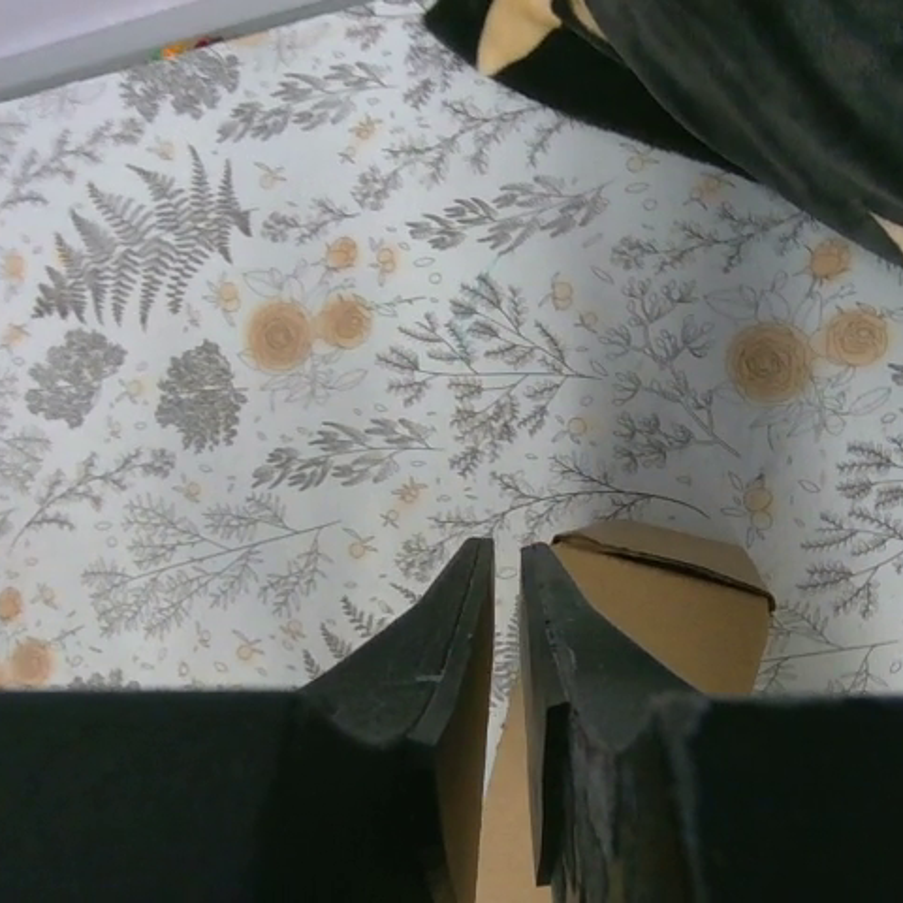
1. How far does the cardboard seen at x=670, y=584 sit to either side of the jaws? A rough figure will do.
40 mm to the right.
2. Distance of the cardboard from the lens? A rough figure will do.
201 mm.
